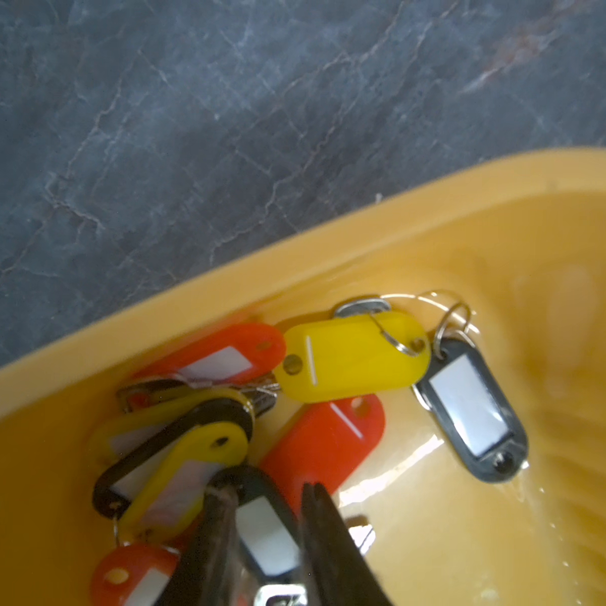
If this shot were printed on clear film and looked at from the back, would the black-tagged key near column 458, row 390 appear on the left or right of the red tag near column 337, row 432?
left

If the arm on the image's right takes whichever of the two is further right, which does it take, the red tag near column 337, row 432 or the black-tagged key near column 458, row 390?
the black-tagged key

